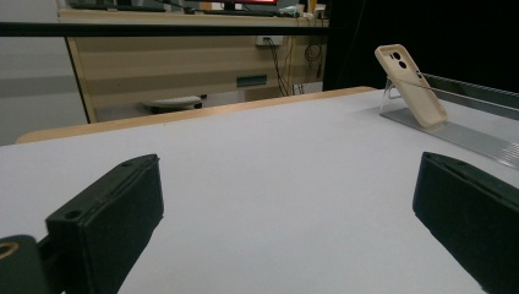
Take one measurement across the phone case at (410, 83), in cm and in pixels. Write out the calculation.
Real size ≈ 17.5 cm
Edges: (386, 45), (437, 125)
Apparent size = √((437 − 386)² + (125 − 45)²) = 95 px
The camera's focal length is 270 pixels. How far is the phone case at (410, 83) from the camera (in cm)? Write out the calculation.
Depth = focal length × real size / apparent size = 270 × 17.5 / 95 = 49.7 cm
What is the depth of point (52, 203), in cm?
24.3
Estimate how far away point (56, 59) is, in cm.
110.4
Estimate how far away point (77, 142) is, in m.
0.349
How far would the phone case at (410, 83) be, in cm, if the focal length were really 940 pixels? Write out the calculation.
Depth = focal length × real size / apparent size = 940 × 17.5 / 95 = 173.2 cm
